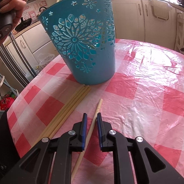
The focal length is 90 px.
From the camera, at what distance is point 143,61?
7.36 inches

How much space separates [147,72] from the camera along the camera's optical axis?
160 mm

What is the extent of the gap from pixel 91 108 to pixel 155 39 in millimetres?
1104

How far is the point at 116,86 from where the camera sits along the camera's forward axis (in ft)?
0.516

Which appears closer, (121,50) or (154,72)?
(154,72)

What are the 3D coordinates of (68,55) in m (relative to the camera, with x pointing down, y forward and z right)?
(-0.057, 0.125, -0.036)

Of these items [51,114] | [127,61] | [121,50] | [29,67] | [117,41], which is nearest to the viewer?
[51,114]

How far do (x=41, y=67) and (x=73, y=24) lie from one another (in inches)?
38.85

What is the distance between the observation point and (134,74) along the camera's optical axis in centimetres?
16.7

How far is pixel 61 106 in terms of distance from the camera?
0.518ft

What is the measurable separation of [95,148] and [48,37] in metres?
1.395

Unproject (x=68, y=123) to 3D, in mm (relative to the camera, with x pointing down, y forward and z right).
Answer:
(52, 132, -38)

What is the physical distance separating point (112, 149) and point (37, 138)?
0.449ft

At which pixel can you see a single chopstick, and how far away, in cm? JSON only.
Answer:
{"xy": [92, 125], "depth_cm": 11.9}

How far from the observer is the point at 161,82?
13.5cm

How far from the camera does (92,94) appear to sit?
160mm

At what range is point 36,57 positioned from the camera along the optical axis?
94.6cm

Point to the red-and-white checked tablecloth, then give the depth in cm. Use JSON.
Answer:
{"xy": [156, 87], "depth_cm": 13.1}

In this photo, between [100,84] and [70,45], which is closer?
[70,45]
